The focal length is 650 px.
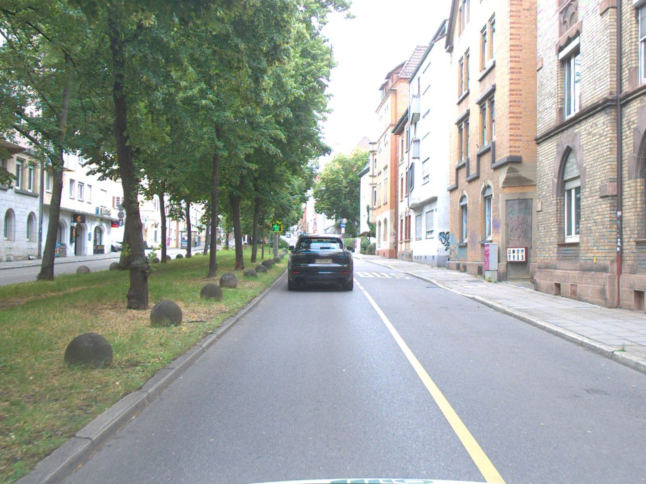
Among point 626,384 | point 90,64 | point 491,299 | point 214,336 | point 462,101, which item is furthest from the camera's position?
point 462,101

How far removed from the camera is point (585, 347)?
32.9ft

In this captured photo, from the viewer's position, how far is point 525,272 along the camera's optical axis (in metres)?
23.4

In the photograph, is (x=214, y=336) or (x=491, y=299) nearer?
(x=214, y=336)

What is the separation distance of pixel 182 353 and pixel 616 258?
1094cm

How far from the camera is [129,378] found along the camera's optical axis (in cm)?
654

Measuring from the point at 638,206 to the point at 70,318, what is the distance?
11714 millimetres

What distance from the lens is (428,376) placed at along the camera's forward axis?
7331mm

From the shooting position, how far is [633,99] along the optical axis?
14.4 m

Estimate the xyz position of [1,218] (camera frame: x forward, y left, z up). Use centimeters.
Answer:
(3842, 1854, 129)

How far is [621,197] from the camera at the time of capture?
48.5ft

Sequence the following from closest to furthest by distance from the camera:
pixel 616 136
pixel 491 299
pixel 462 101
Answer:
1. pixel 616 136
2. pixel 491 299
3. pixel 462 101

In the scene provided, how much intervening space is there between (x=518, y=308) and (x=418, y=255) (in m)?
28.6

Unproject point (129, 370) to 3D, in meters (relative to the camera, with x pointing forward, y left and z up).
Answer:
(6.95, 2.04, -1.29)

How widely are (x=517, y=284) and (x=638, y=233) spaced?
328 inches

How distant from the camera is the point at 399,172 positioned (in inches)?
2234

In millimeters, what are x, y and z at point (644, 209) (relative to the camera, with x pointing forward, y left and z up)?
(14032, -7044, 690)

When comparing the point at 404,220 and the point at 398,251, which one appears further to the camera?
the point at 398,251

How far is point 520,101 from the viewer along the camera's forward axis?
2315 cm

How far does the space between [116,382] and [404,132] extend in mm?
47027

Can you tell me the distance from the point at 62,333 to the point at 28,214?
36880 millimetres

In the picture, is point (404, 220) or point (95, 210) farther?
point (95, 210)

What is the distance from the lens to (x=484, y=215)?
1064 inches
